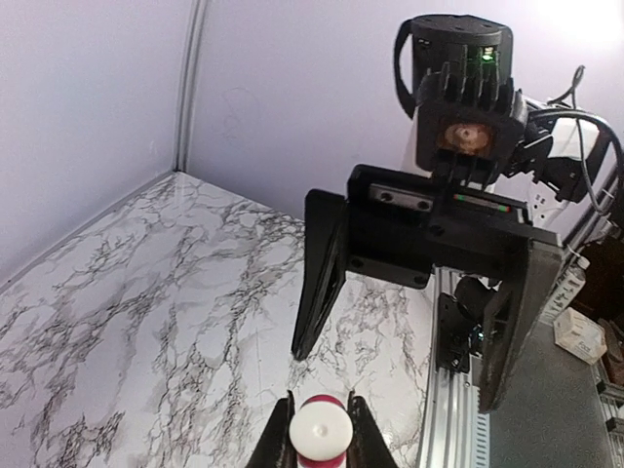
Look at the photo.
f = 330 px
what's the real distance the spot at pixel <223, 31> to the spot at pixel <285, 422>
About 0.802 m.

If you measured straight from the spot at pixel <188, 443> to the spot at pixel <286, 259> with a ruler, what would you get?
About 0.394 m.

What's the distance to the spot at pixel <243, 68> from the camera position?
About 0.675 m.

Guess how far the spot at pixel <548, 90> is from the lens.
About 0.499 m.

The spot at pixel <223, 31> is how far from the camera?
About 0.639 m.

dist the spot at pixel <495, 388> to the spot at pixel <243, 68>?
About 0.761 m.

